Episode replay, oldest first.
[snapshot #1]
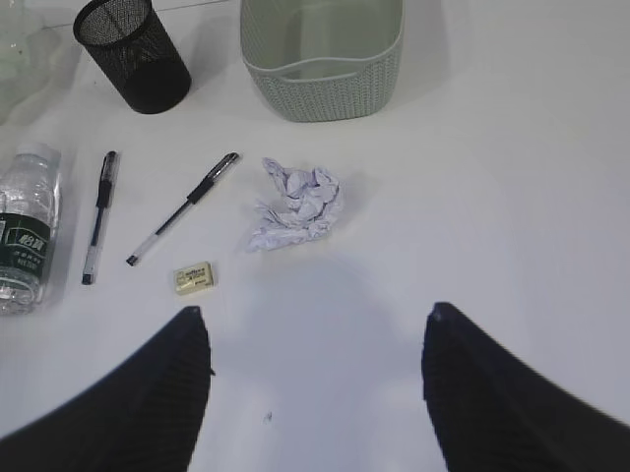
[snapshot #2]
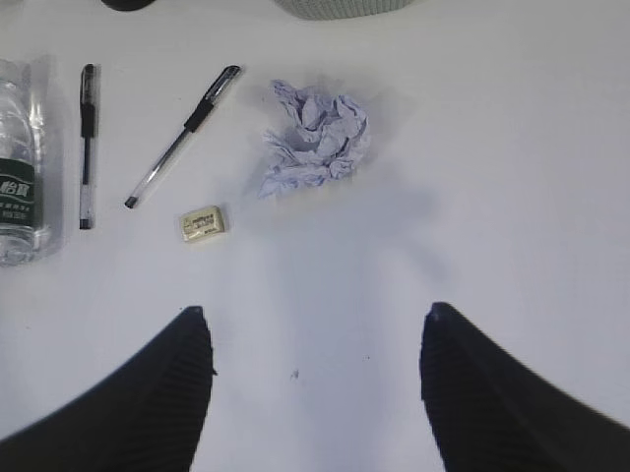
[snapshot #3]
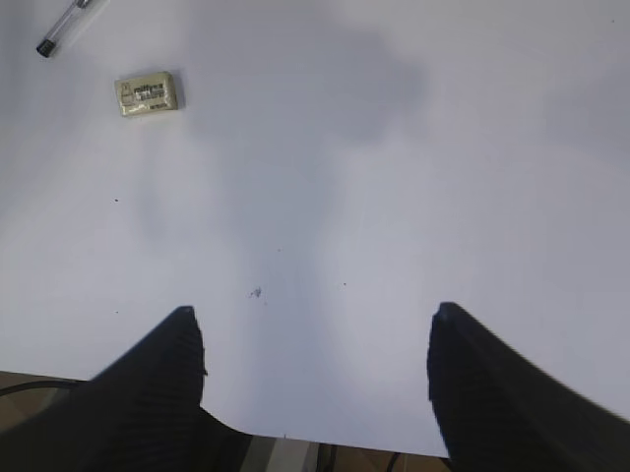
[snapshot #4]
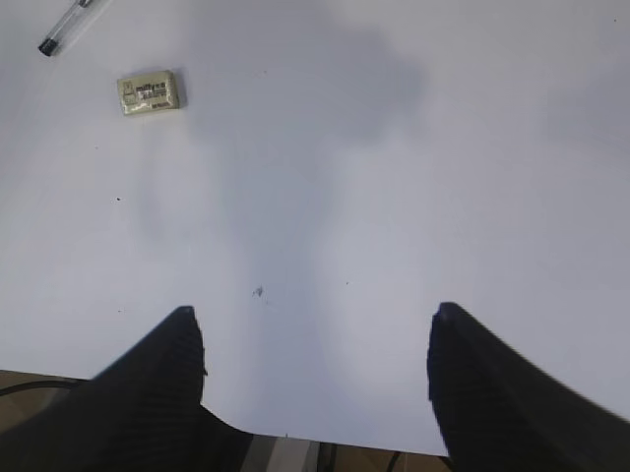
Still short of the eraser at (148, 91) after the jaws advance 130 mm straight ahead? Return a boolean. true
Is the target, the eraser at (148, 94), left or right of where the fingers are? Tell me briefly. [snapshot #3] Pretty sure it's left.
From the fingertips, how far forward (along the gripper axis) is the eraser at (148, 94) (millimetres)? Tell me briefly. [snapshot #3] Around 195 mm forward.
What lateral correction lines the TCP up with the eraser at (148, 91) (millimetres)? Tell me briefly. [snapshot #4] Roughly 93 mm left.
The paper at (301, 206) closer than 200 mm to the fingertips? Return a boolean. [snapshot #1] false
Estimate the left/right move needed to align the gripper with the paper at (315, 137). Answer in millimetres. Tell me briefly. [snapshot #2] Something like 7 mm right.
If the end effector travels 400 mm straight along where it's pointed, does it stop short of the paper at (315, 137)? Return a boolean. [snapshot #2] false
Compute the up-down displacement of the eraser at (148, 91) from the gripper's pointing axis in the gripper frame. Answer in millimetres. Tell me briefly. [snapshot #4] Approximately 23 mm up.
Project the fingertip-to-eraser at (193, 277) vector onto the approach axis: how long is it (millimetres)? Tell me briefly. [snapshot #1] Close to 276 mm.
